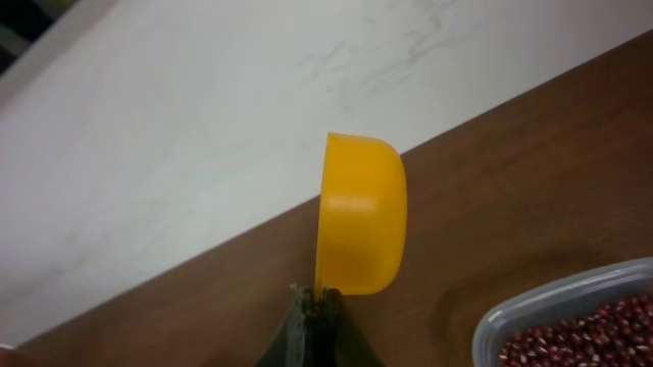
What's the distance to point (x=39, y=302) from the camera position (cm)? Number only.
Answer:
70.9
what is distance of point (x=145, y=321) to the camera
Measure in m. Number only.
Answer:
0.606
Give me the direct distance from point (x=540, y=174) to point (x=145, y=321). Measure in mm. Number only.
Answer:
674
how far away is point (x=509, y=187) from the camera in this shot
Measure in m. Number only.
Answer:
0.385
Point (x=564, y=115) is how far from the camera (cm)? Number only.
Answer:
40.4
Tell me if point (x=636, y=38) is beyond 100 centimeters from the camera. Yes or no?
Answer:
No.
